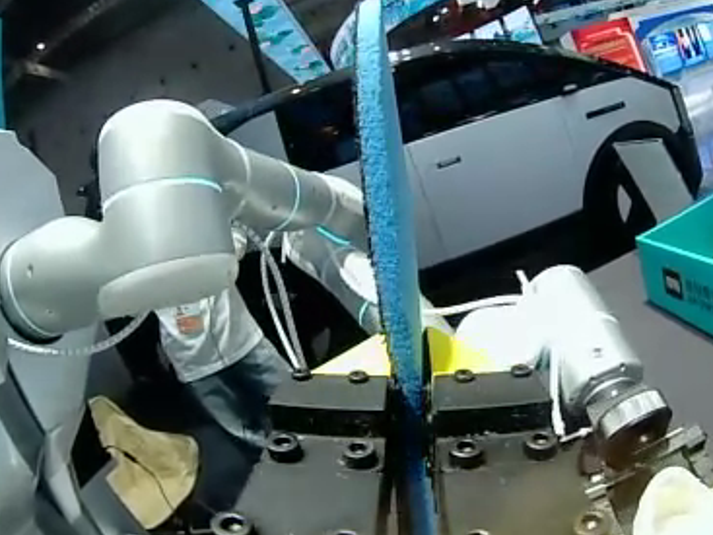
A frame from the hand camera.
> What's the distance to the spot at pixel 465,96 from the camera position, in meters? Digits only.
2.486
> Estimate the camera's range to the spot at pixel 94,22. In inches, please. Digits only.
196.9
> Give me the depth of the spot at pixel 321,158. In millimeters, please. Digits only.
2722
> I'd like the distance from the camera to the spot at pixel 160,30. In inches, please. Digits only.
221.0
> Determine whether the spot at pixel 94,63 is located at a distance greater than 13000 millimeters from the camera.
no
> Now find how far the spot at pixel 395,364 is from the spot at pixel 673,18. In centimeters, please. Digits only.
804.0
